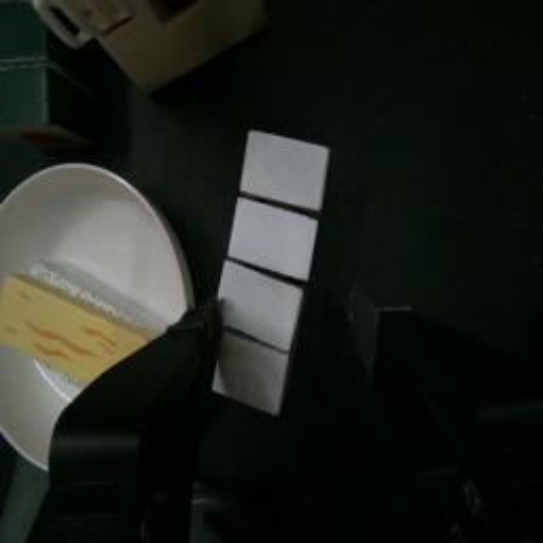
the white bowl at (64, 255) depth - 17.5 cm
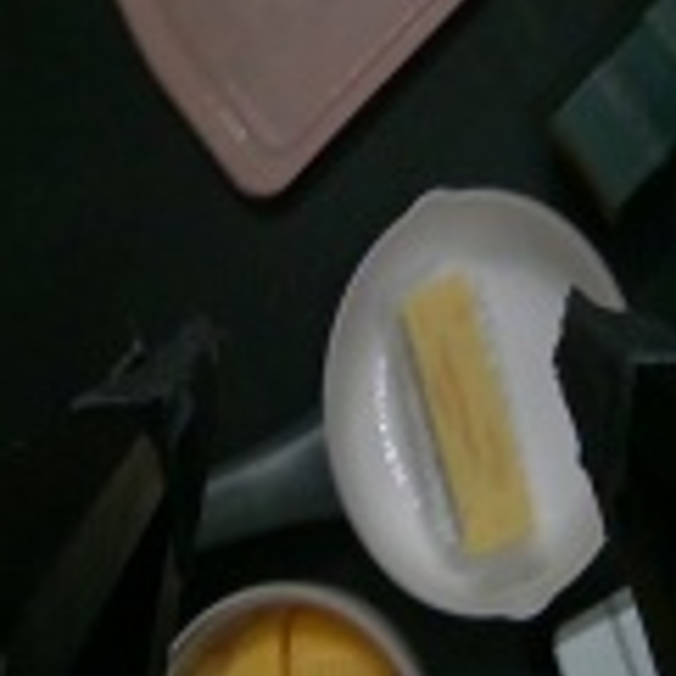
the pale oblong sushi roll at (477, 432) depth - 32.3 cm
